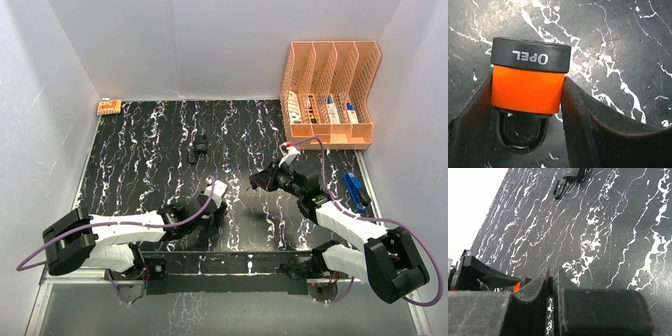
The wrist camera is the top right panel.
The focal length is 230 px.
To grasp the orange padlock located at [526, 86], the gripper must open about 0.04 metres.
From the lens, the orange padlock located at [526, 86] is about 0.13 metres away.
